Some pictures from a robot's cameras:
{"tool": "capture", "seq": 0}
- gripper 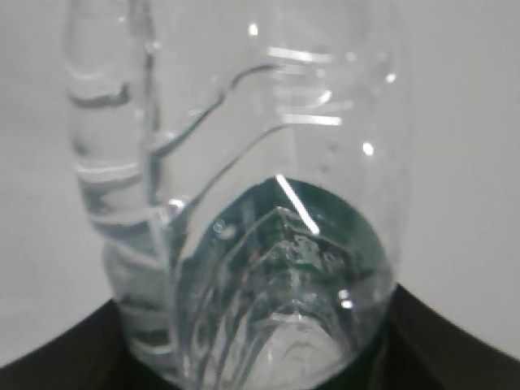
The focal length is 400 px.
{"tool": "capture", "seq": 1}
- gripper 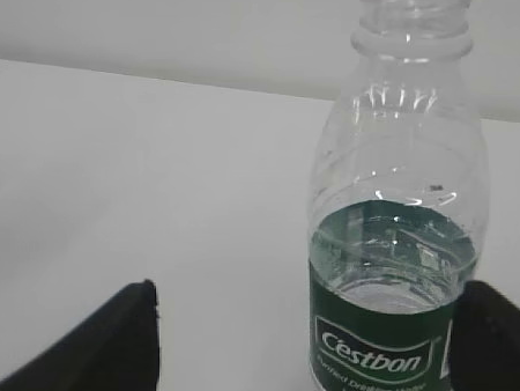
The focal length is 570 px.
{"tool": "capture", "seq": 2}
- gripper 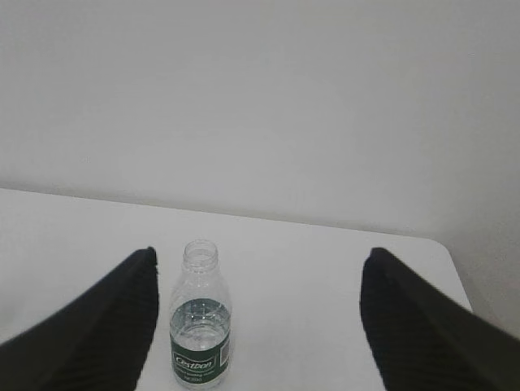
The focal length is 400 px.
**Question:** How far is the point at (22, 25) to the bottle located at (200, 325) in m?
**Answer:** 0.450 metres

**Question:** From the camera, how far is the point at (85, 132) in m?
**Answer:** 0.611 metres

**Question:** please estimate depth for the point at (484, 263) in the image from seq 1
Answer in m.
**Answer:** 0.303 metres

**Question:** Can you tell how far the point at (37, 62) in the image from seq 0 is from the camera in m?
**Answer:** 0.207 metres

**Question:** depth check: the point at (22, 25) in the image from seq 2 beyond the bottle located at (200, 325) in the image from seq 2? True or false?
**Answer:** True

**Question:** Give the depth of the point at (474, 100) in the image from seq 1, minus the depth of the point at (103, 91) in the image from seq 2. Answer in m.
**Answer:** -0.118 metres

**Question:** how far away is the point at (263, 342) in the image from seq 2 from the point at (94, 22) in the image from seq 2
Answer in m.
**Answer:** 0.445 metres

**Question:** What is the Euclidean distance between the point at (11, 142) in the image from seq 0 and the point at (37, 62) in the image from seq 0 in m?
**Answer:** 0.044 metres

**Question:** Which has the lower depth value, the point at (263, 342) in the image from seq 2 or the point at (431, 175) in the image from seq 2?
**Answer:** The point at (263, 342) in the image from seq 2

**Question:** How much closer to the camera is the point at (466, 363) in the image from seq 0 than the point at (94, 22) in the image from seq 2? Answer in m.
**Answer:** 0.446 metres

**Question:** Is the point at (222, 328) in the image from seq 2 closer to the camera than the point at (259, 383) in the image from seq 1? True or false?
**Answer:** False

